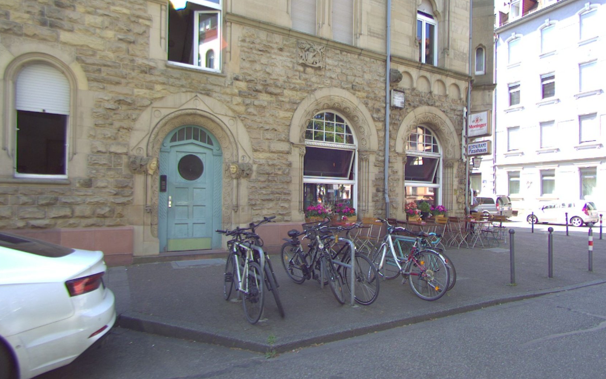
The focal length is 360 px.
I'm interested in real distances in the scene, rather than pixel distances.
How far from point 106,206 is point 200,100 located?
284 cm

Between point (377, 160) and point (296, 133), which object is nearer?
point (296, 133)

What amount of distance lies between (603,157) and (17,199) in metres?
30.9

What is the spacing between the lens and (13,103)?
6.41 meters

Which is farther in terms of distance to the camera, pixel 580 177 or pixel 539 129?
pixel 539 129

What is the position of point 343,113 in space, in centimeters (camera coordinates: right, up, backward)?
(111, 202, -989)

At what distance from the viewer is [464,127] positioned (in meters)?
11.7

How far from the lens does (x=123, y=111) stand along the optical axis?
708 centimetres

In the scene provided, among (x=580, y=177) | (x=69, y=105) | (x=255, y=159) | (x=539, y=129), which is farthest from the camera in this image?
(x=539, y=129)

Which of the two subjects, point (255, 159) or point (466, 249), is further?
point (466, 249)

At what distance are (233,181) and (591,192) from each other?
27310 mm

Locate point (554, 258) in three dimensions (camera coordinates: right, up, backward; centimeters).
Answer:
(611, -160, -855)

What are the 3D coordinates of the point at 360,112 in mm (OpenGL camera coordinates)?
(1611, 2050, -9899)

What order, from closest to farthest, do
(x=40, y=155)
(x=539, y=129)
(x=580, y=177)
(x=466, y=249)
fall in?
1. (x=466, y=249)
2. (x=40, y=155)
3. (x=580, y=177)
4. (x=539, y=129)

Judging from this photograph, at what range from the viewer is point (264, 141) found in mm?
8459

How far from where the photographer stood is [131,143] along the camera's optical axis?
23.5 ft

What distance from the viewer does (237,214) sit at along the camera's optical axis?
8186 mm

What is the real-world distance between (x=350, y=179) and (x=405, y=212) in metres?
2.16

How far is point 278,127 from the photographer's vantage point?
869 centimetres

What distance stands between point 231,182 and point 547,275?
6.83 meters

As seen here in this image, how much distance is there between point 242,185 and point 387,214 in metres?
4.42

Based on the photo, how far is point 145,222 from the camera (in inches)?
288

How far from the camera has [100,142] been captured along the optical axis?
687cm
